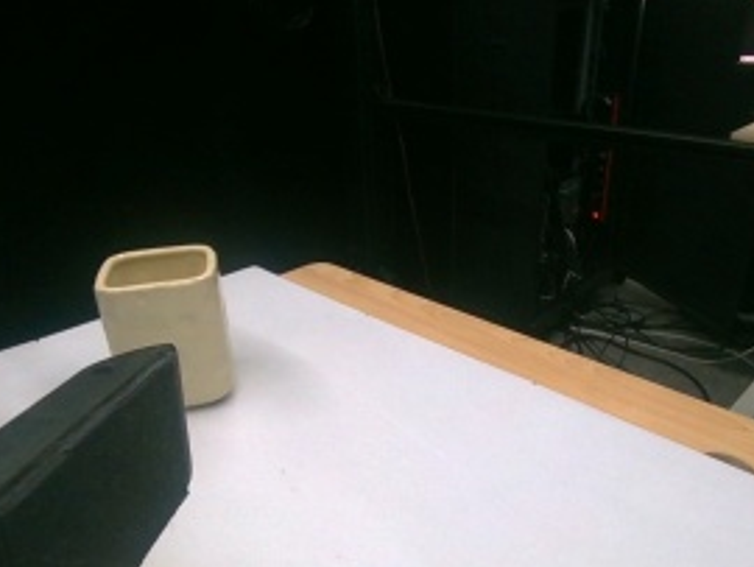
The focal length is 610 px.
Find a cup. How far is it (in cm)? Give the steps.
Pixel: (160, 303)
Edges: (108, 337), (223, 318)
Size in the image = √((223 − 108)² + (337 − 318)²) = 117 px
Real size ≈ 8.0 cm
Depth = focal length × real size ÷ size in the image = 610 × 8.0 ÷ 117 = 41.7 cm
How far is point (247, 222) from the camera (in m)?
1.520
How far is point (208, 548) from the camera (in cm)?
35.1
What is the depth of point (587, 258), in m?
2.239
